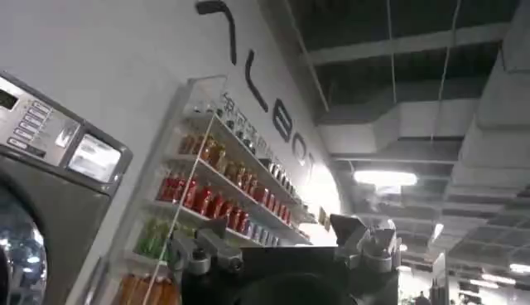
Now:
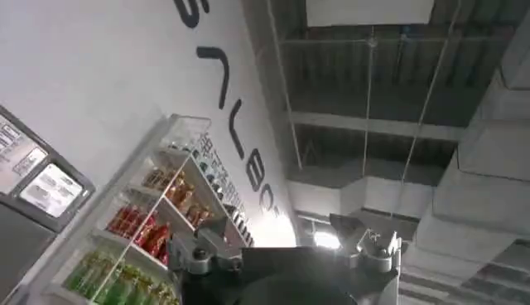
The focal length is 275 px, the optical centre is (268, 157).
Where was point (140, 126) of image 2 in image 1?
[161, 97]
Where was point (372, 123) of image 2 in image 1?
[397, 44]
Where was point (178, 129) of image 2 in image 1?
[197, 94]
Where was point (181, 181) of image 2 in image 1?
[212, 143]
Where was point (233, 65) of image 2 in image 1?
[237, 16]
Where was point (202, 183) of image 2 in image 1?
[233, 141]
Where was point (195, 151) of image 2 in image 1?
[219, 110]
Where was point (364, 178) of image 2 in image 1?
[397, 106]
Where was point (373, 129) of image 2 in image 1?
[400, 50]
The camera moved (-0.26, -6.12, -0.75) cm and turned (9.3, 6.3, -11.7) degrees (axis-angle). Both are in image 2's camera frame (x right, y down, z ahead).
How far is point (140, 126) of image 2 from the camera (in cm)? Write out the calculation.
Match in image 1: (161, 97)
Lens distortion: small
Corrected for the turn = (161, 97) rotated by (-9.3, -6.3, 11.7) degrees = (139, 117)
Shift in y = 117 − 126 = -9 px, too small to triangulate
Estimated depth ≈ 187.6 cm
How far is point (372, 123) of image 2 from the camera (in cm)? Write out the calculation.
Match in image 1: (397, 44)
Lens distortion: small
Corrected for the turn = (397, 44) rotated by (-9.3, -6.3, 11.7) degrees = (371, 119)
Shift in y = 119 − 123 = -4 px, too small to triangulate
Estimated depth ≈ 382.3 cm
